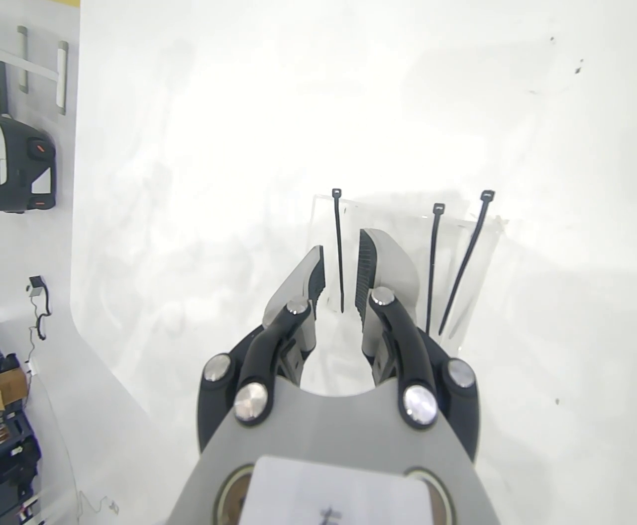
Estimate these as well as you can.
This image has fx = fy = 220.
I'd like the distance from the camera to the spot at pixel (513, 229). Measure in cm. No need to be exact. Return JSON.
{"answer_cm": 12}
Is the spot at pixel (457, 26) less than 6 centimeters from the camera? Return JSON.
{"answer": false}
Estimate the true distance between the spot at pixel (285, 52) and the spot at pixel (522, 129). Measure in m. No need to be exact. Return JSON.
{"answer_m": 0.17}
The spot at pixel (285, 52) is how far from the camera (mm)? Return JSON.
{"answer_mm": 172}
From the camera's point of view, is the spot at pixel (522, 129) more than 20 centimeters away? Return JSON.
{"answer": false}
